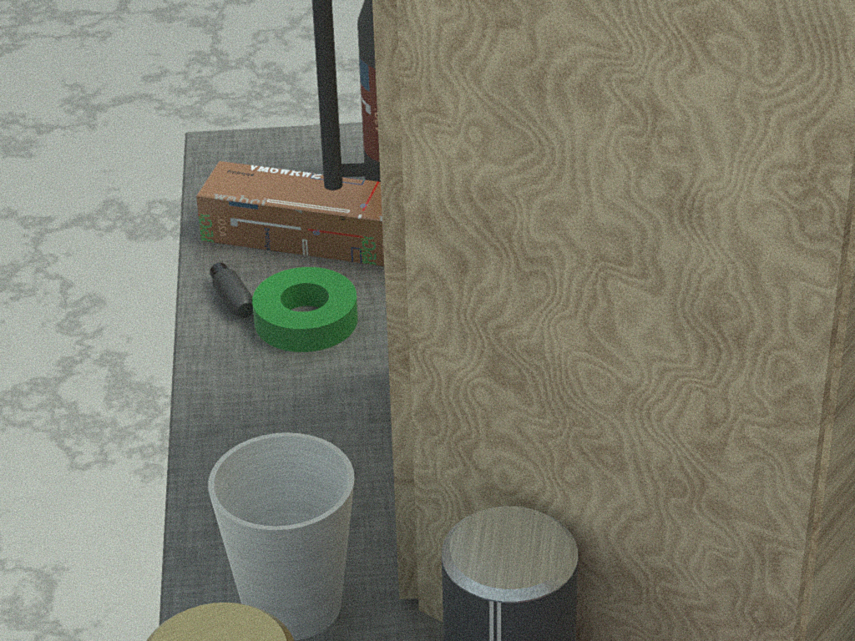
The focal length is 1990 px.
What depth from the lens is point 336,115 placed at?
111.7cm

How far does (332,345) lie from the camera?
128.6 centimetres

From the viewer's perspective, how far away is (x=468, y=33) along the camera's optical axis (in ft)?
2.80

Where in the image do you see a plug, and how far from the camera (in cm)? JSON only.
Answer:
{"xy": [231, 290], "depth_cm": 131.0}

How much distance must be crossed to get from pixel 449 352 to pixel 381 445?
0.25 metres

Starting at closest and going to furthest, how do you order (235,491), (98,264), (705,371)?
(705,371) → (235,491) → (98,264)

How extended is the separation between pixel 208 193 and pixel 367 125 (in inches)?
4.73

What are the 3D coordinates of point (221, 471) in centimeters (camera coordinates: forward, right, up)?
(105.8, -11.0, -8.0)

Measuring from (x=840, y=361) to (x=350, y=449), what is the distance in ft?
1.44

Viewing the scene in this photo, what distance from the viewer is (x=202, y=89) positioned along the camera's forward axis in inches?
125.24

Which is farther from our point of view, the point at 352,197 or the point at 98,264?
the point at 98,264

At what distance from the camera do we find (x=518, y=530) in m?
0.97

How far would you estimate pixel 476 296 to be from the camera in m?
0.94

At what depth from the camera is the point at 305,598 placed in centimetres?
105.6

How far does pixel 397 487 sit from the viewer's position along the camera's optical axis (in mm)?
1049

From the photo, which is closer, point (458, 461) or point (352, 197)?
point (458, 461)

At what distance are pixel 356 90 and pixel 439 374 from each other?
7.298ft

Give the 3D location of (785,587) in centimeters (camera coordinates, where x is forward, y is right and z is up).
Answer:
(90.9, 16.4, -12.2)
